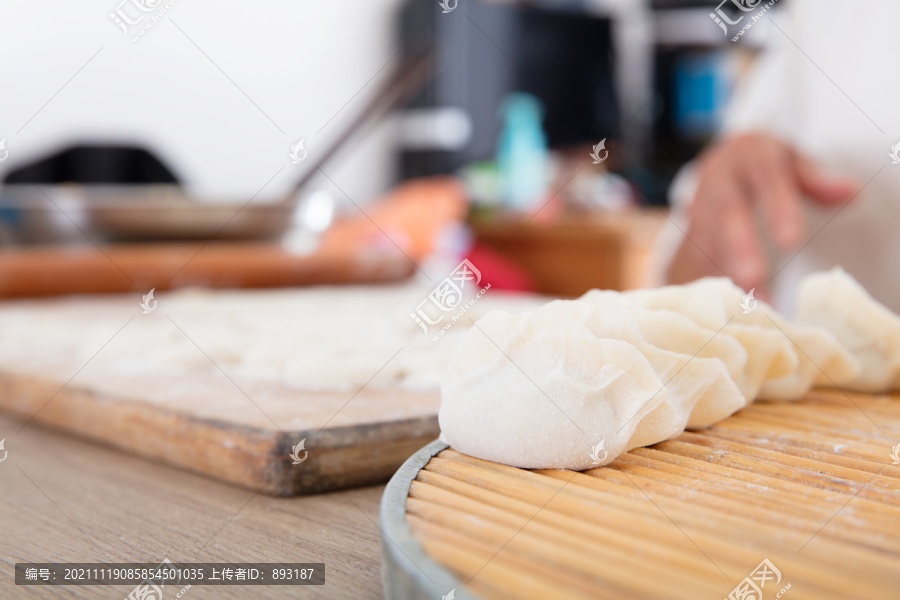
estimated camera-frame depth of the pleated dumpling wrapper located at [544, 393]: 35.8 centimeters.
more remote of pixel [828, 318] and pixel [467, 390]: Pixel [828, 318].
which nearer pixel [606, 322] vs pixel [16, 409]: Pixel [606, 322].
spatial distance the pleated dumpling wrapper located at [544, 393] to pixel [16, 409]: 22.8 centimeters.
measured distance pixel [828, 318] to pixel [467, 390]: 14.1 centimeters.
